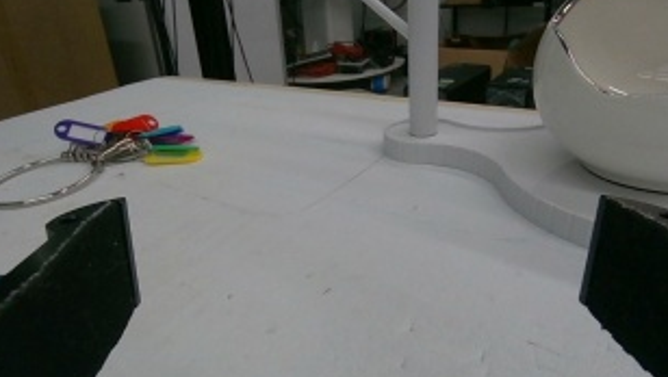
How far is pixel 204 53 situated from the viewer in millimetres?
1482

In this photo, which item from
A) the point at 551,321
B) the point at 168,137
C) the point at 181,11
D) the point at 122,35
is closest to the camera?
the point at 551,321

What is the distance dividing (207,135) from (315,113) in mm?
106

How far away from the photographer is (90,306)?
73mm

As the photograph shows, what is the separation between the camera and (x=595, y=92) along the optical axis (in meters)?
0.22

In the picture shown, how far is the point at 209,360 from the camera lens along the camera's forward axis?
17.6cm

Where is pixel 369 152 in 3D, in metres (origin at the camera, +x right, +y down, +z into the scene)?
(0.026, -0.027, 0.354)

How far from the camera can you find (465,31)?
301.6 centimetres

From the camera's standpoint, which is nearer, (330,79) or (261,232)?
(261,232)

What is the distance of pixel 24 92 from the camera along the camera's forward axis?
1744mm

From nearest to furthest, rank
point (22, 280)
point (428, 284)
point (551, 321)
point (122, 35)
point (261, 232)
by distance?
point (22, 280), point (551, 321), point (428, 284), point (261, 232), point (122, 35)

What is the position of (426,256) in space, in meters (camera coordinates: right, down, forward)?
(0.044, 0.033, 0.227)

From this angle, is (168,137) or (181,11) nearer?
(168,137)

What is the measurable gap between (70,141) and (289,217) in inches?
10.49

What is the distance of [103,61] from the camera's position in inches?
77.04

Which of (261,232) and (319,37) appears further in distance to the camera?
(319,37)

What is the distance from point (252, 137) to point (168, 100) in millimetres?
217

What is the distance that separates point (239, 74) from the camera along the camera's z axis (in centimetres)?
254.9

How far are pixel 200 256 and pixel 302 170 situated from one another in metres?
0.12

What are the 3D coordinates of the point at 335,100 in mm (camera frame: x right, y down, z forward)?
(0, -92, 498)

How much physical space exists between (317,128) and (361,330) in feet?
0.83

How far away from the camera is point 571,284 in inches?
7.87

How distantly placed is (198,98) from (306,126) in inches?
8.00
